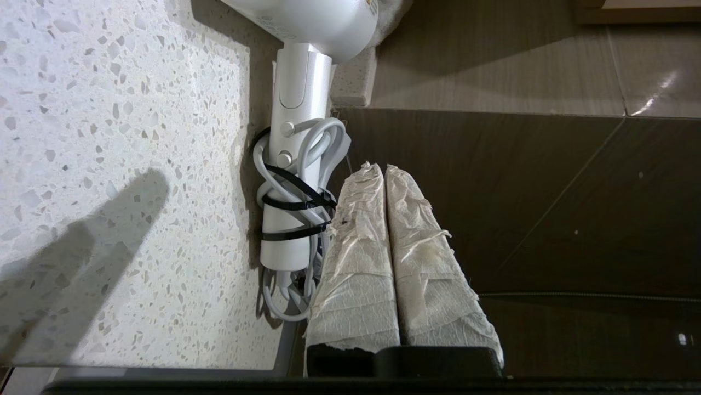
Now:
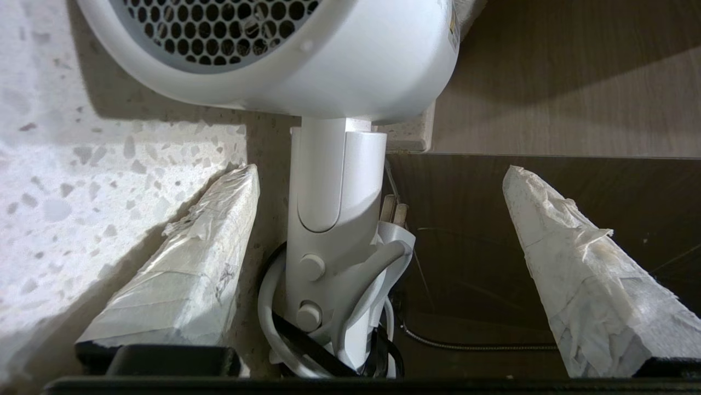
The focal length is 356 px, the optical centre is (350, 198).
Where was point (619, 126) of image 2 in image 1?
[498, 92]
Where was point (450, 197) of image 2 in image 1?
[387, 150]
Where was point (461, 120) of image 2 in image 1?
[393, 85]
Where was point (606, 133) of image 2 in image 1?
[490, 96]
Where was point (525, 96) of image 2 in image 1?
[439, 70]
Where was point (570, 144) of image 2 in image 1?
[467, 103]
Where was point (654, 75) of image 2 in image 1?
[523, 60]
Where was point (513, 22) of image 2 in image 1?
[435, 17]
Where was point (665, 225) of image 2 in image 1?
[537, 172]
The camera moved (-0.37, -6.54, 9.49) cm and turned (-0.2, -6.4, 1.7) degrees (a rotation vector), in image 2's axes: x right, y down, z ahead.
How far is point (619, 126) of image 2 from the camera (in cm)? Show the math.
In image 1: (498, 92)
Lens distortion: small
Corrected for the turn = (498, 92) rotated by (0.2, 6.4, -1.7) degrees = (544, 80)
Parallax in x = 544 - 619 = -75 px
Pixels from centre = 544 - 350 = 194 px
Depth = (focal length · move right - pixels from centre · move ahead) / parallax = (356 · (-0.37) - 194 · 9.49) / (-75) = (-131.72 - 1841.06) / (-75) = -1972.78 / (-75) = 26.3 cm
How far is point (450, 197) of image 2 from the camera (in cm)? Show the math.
In image 1: (387, 150)
Lens distortion: small
Corrected for the turn = (387, 150) rotated by (0.2, 6.4, -1.7) degrees = (426, 146)
Parallax in y = 146 - 197 = -51 px
Pixels from centre = 146 - 198 = -52 px
Depth = (focal length · move down - pixels from centre · move ahead) / parallax = (356 · (-6.54) - (-52) · 9.49) / (-51) = (-2328.24 - (-493.48)) / (-51) = -1834.76 / (-51) = 36.0 cm
